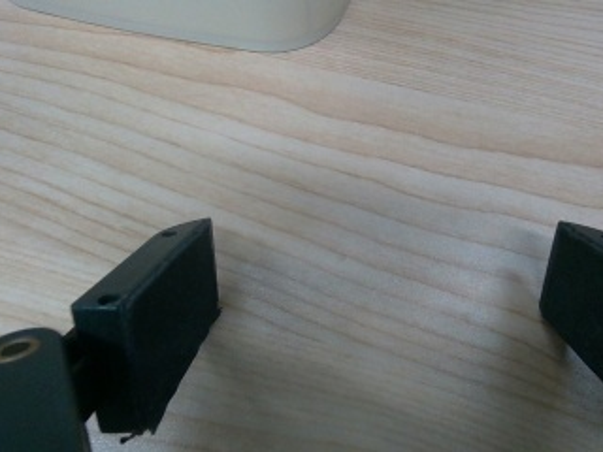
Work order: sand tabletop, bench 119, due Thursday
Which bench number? Bench 119
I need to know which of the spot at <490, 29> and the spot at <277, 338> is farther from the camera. spot at <490, 29>
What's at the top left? A pale, smooth object with a rounded corner
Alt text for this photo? Two black gripper fingers over a light wood-grain surface, with the edge of a pale rounded object at the top.
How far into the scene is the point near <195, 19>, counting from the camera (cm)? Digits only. 13.9
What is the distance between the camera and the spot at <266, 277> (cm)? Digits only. 10.5
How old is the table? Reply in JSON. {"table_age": null, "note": "can't tell from the photo"}
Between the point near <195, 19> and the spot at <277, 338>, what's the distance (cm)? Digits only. 10.8
